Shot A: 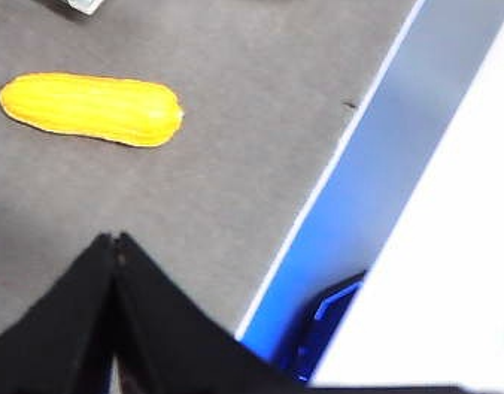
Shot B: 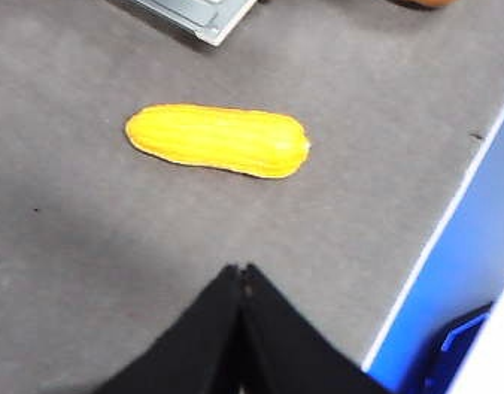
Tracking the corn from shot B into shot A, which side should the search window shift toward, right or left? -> Left.
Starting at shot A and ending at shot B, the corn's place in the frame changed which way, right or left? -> Right.
